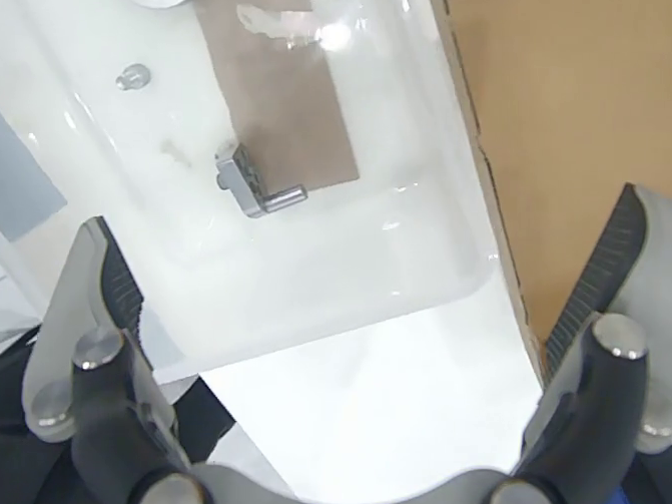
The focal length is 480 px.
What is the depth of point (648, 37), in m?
0.250
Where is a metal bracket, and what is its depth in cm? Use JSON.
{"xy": [250, 184], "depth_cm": 26.5}
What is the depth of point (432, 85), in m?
0.261
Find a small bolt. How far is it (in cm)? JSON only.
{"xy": [132, 77], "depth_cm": 25.4}
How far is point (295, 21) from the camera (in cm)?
24.9
